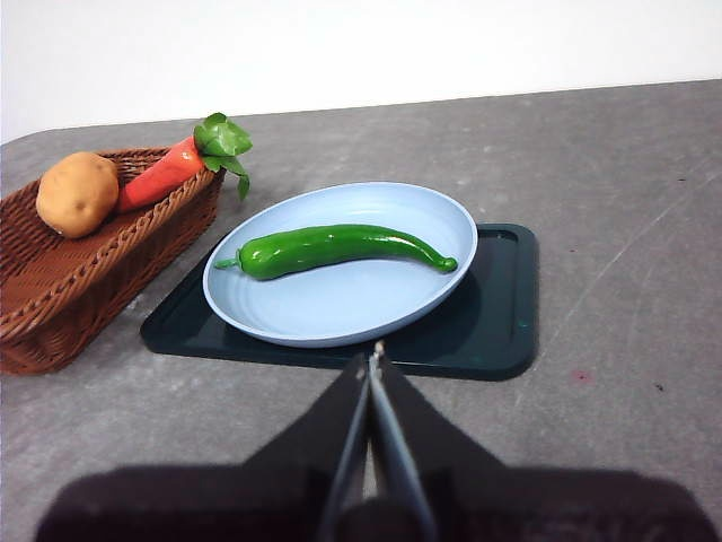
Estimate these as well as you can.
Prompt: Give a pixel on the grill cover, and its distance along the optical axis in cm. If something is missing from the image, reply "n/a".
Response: n/a

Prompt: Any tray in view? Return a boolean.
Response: true

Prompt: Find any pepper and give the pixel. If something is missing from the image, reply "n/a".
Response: (333,247)

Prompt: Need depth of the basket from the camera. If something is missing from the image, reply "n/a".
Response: about 31.9 centimeters

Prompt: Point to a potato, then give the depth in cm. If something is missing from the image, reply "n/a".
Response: (78,192), 45.3 centimeters

